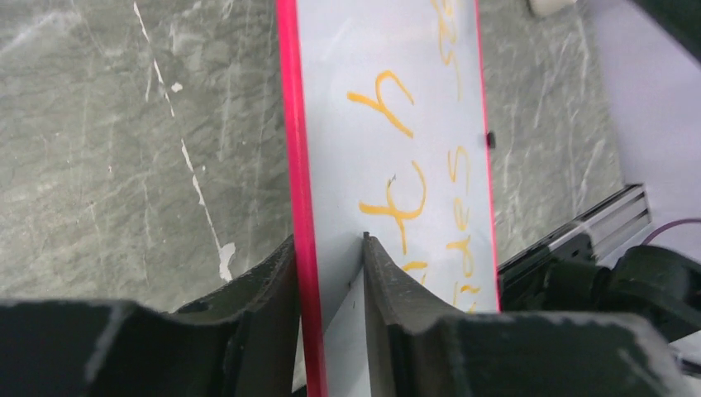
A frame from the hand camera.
Which object lies further away from the lens, the point at x=300, y=42 or the point at x=646, y=35?

the point at x=646, y=35

How far off is the point at x=667, y=86 from whoever took this picture?

roughly 51.7 cm

If I'm looking through this camera, how far away is the point at x=196, y=333?

roughly 4.6 cm

Range to the point at x=126, y=83?

roughly 24.2 cm

Which is nearest the camera out of the point at x=312, y=254 and the point at x=548, y=307?

the point at x=312, y=254

